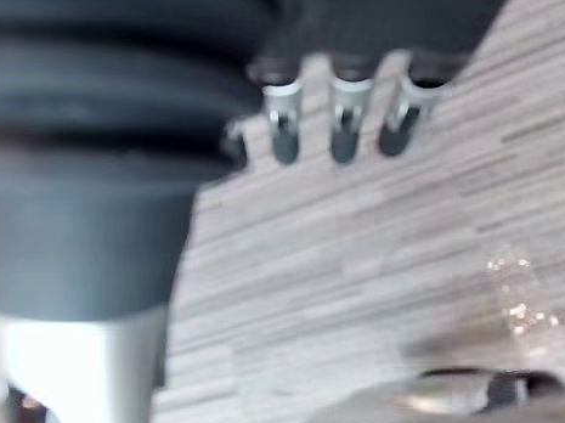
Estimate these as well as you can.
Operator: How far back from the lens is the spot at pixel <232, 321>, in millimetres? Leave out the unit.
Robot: 667
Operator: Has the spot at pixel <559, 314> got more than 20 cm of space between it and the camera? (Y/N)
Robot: Y
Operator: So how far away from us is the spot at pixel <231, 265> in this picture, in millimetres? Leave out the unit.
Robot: 709
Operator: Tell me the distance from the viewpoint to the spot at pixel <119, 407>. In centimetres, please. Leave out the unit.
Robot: 11.9
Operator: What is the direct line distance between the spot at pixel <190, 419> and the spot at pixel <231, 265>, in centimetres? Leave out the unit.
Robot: 29.3
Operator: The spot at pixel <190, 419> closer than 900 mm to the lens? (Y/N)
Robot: Y
